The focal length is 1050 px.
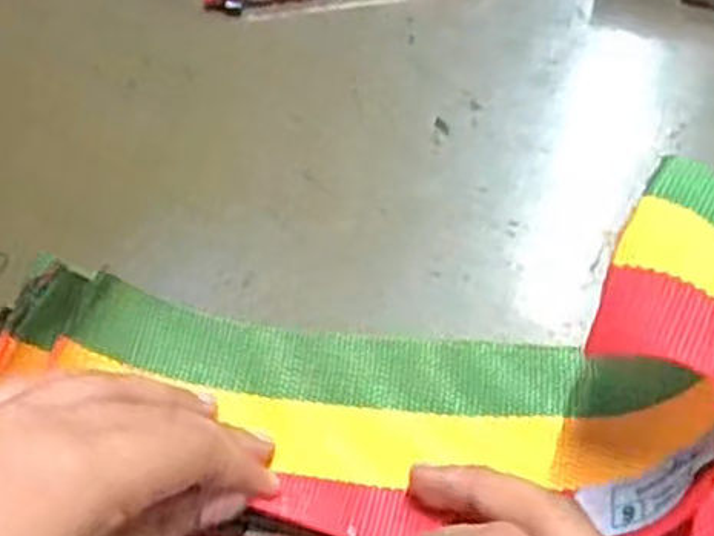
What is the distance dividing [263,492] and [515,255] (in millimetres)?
140

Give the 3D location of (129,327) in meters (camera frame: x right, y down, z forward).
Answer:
(-0.074, 0.019, 0.337)

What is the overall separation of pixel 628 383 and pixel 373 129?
154 mm

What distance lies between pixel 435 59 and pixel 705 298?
0.200m

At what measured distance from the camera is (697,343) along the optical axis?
277mm

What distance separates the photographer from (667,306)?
0.281 meters

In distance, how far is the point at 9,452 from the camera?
249mm

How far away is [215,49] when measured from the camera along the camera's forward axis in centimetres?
45.4

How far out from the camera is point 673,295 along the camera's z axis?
28.1 cm

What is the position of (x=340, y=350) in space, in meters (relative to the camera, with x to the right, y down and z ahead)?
(-0.006, 0.028, 0.361)

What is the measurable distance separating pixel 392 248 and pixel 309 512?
0.398 feet

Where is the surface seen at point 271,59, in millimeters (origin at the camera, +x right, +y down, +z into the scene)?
(-37, -90, 449)

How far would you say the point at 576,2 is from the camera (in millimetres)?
459

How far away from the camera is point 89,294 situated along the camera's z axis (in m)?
0.327

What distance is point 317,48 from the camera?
450 millimetres

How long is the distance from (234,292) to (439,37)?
0.151m

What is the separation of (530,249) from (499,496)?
0.122 meters

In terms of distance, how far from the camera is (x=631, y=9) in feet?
1.497
